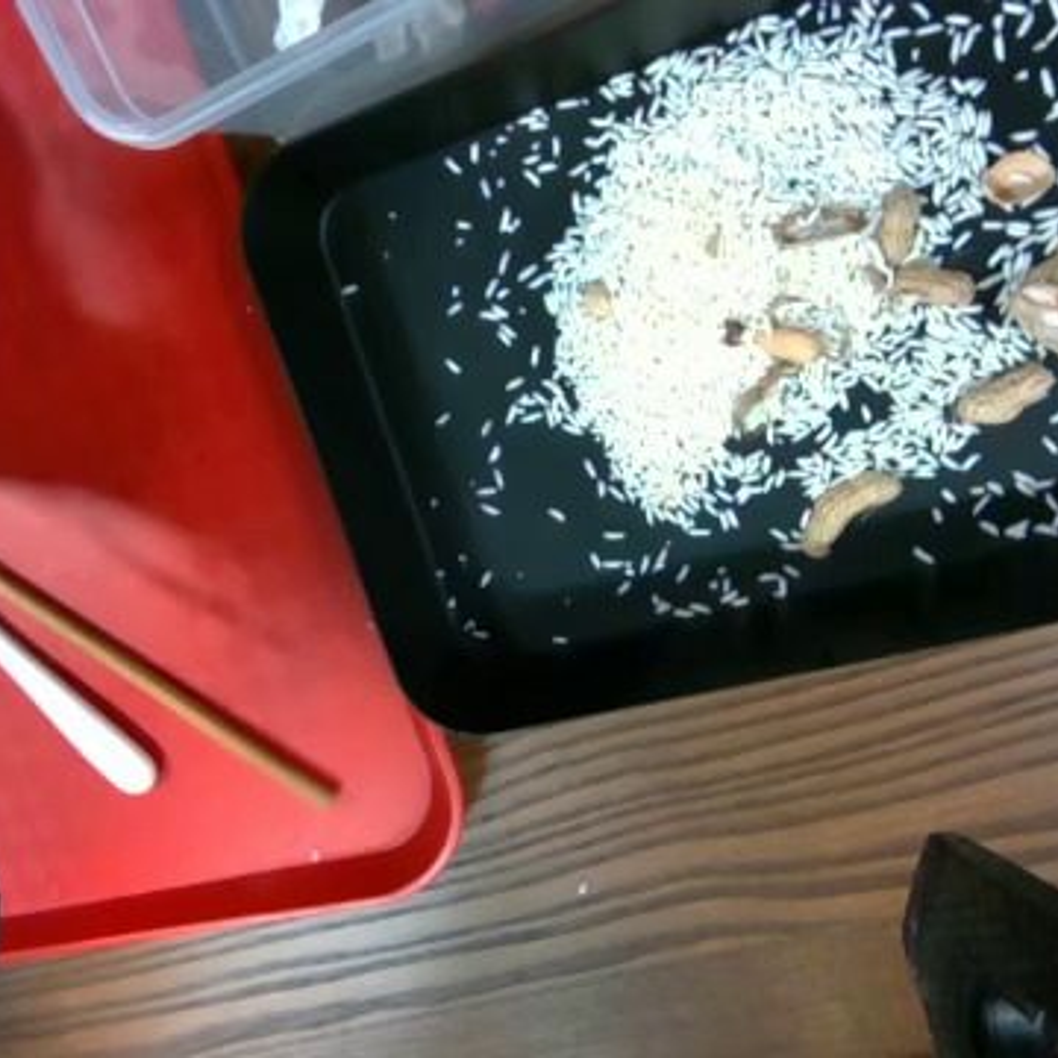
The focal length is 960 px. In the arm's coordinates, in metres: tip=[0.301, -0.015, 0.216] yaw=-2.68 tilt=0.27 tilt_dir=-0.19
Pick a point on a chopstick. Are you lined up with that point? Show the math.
Chopstick: at (63, 621)
Spot straight below the gripper: (603, 458)
Gap right in the image ~ -0.206 m
Gap up in the image ~ -0.076 m
Image right, in the arm's axes = (cos(yaw), sin(yaw)) = (cos(-2.68), sin(-2.68)) = (-0.895, -0.445)
Image up, in the arm's axes = (-sin(yaw), cos(yaw)) = (0.445, -0.895)
Move = gap right * image right + gap up * image up = -0.206 * (-0.895, -0.445) + (-0.076) * (0.445, -0.895) = (0.151, 0.160) m
Target = tip + move = (0.301, -0.015) + (0.151, 0.160) = (0.452, 0.145) m
Distance to move = sqrt(0.151**2 + 0.160**2) = 0.220 m
Lined up (within 0.02 m)? 0.220 >= 0.02, so no
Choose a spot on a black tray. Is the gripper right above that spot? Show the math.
Black tray: at (357, 201)
Spot straight below the gripper: (603, 458)
Gap right in the image ~ -0.082 m
Gap up in the image ~ 0.079 m
Image right, in the arm's axes = (cos(yaw), sin(yaw)) = (cos(-2.68), sin(-2.68)) = (-0.895, -0.445)
Image up, in the arm's axes = (-sin(yaw), cos(yaw)) = (0.445, -0.895)
Move = gap right * image right + gap up * image up = -0.082 * (-0.895, -0.445) + 0.079 * (0.445, -0.895) = (0.109, -0.034) m
Target = tip + move = (0.301, -0.015) + (0.109, -0.034) = (0.410, -0.049) m
Distance to move = sqrt(0.109**2 + (-0.034)**2) = 0.114 m
Lined up (within 0.02 m)? 0.114 >= 0.02, so no
